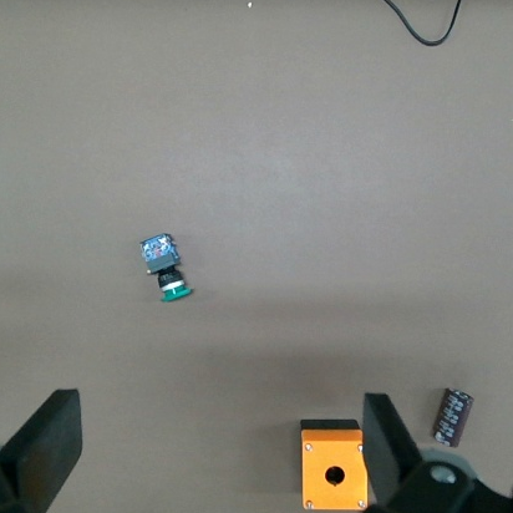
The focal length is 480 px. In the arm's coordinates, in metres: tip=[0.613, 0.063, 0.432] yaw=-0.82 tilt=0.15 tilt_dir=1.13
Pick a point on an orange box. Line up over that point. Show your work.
Orange box: pixel (334, 467)
Where the gripper would land: (266, 284)
Offset right in the image ~ 0.075 m
Offset up in the image ~ -0.204 m
Image right, in the arm's axes = (cos(yaw), sin(yaw)) = (cos(-0.82), sin(-0.82)) = (0.682, -0.731)
Image up, in the arm's axes = (-sin(yaw), cos(yaw)) = (0.731, 0.682)
Move = offset right * image right + offset up * image up = 0.075 * (0.682, -0.731) + (-0.204) * (0.731, 0.682) = (-0.098, -0.194) m
Target = tip + move = (0.613, 0.063) + (-0.098, -0.194) = (0.515, -0.131) m
Distance to move = sqrt((-0.098)**2 + (-0.194)**2) = 0.217 m
Lined up before moving (within 0.02 m)? 0.217 >= 0.02, so no
